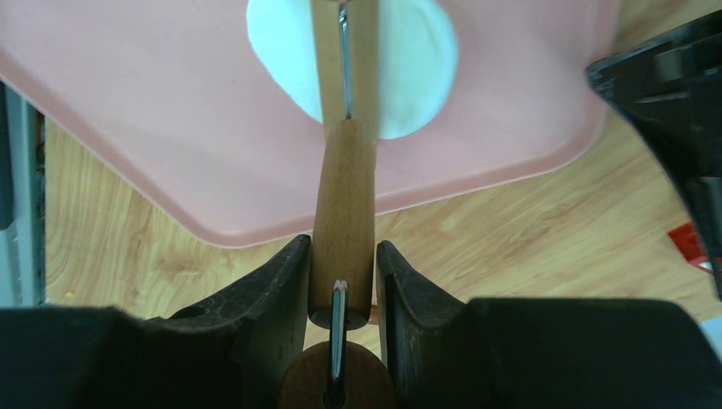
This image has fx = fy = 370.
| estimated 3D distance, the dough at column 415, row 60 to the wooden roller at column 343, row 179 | 3.4 in |
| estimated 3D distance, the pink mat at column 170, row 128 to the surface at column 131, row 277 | 8.6 in |
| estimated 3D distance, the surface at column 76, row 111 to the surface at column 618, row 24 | 12.5 in |
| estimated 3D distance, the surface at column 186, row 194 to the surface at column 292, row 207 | 3.3 in |
